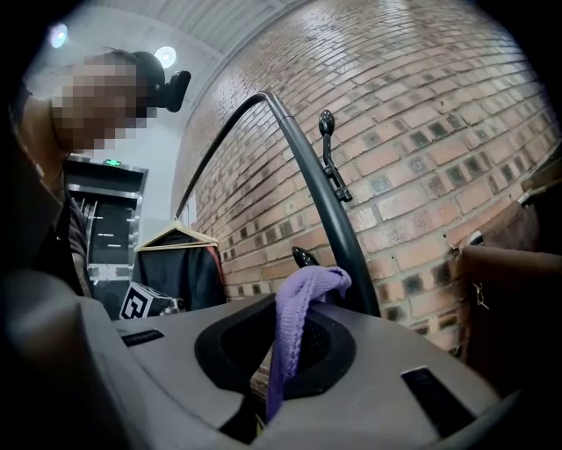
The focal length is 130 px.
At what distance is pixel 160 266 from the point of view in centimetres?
51.5

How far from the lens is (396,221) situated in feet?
0.809

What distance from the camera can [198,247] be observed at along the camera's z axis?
654mm

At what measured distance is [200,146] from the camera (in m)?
1.183

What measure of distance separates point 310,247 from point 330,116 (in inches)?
12.44

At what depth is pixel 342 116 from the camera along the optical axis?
329 millimetres

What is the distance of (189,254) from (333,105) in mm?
916

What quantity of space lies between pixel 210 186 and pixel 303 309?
3.203 feet

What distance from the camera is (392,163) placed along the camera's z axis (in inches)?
9.93

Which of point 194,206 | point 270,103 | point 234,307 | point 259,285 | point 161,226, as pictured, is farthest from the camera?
point 161,226

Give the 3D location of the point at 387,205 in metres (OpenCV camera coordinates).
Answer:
(0.249, -0.046, 0.260)

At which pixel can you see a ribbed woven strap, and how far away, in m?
(302, 295), 0.088 m

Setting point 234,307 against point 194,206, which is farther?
point 194,206

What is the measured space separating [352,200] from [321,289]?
0.287 meters

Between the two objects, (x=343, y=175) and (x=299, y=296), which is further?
(x=343, y=175)

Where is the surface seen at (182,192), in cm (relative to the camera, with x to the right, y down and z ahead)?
(-125.7, -40.9, 144.2)

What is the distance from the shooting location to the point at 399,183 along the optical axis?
24.3 centimetres

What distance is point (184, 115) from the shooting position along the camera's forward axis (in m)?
2.758

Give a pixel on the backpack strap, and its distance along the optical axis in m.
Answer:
[297, 315], 0.080 m
